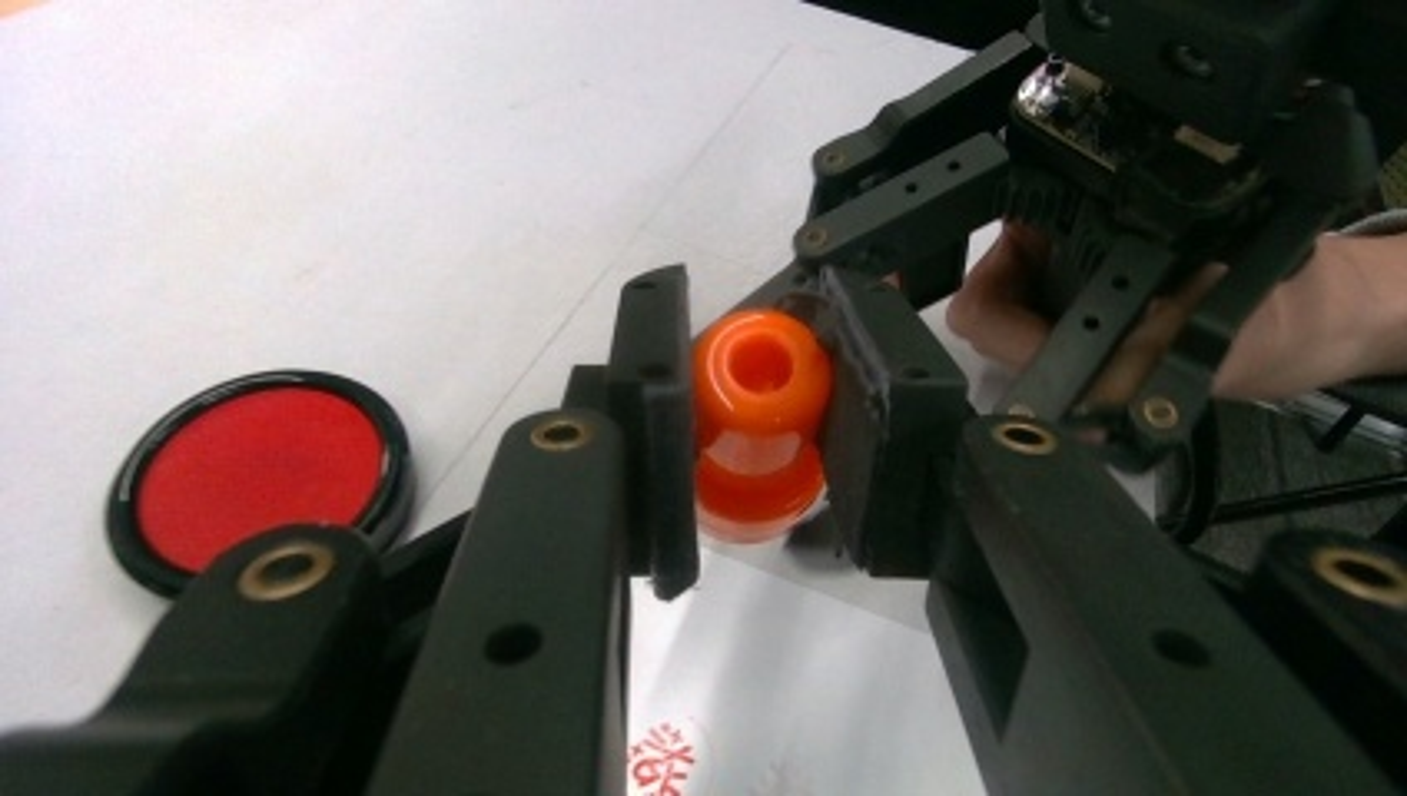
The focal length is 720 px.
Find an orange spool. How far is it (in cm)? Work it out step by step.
Location: (758, 356)
Endpoints: (763, 313), (763, 538)
Span in pixels = 538 - 313 = 225 px
Real span ≈ 3.3 cm
Depth = focal length * real span / span in pixels = 720 * 3.3 / 225 = 10.6 cm
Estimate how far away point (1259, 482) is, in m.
1.112
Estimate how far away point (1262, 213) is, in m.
0.141
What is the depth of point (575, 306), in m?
0.248
